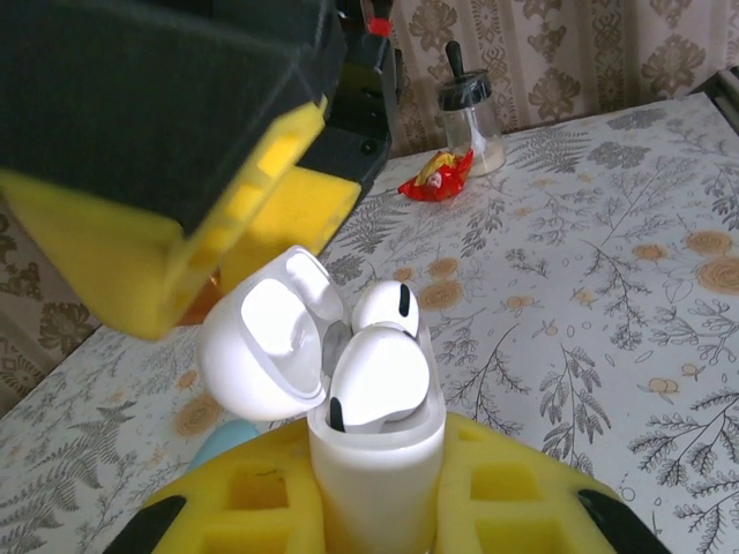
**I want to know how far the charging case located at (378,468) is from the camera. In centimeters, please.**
6.0

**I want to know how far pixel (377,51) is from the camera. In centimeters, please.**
11.3

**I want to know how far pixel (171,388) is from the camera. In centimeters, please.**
40.8

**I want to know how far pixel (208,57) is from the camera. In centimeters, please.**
7.1

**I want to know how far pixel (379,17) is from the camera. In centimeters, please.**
11.3

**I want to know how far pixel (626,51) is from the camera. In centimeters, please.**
56.9

